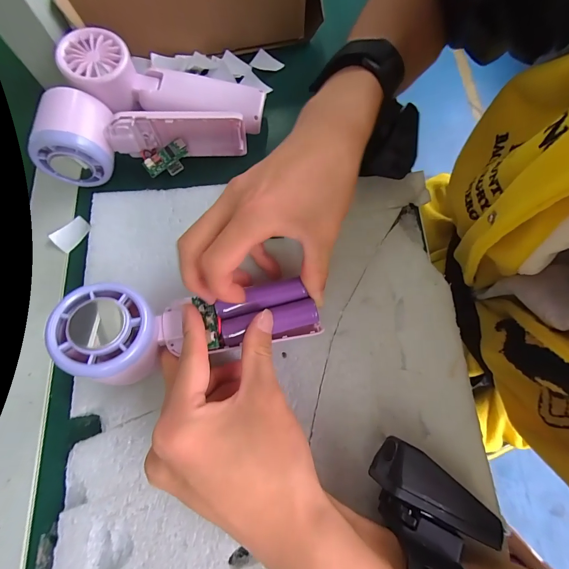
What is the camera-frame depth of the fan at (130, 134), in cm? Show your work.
Edge pixels: (33, 120), (245, 154)
Physical size across the line of sight ≈ 17.4 cm
Apparent size = √((245 − 33)² + (154 − 120)²) = 215 px
Focal length ≈ 310 px
Distance = focal length × physical size / apparent size = 310 × 17.4 / 215 = 25.1 cm
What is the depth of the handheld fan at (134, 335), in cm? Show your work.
Edge pixels: (45, 338), (322, 328)
Physical size across the line of sight ≈ 18.4 cm
Apparent size = √((322 − 45)² + (338 − 328)²) = 277 px
Distance = focal length × physical size / apparent size = 310 × 18.4 / 277 = 20.6 cm
